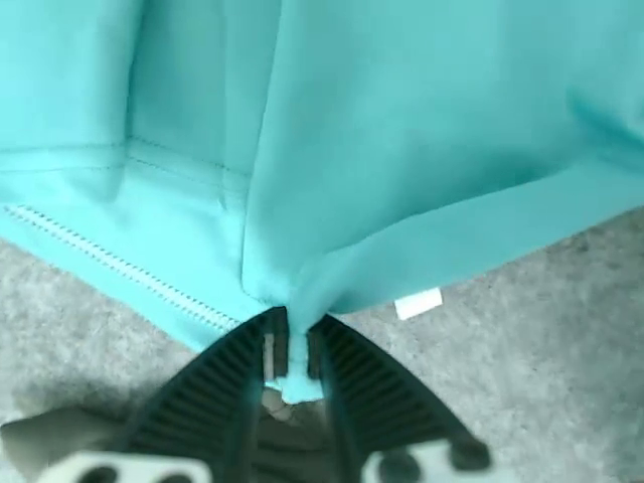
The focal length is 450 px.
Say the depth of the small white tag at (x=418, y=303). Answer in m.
I'd estimate 0.175 m.

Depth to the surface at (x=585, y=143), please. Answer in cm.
14.1 cm.

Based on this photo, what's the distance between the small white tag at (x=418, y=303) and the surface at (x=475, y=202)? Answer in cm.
They're about 4.8 cm apart.

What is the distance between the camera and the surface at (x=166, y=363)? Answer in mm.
193 mm or so.

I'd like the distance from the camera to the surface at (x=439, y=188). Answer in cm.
Maybe 14.6 cm.

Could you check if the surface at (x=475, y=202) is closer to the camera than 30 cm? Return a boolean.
true

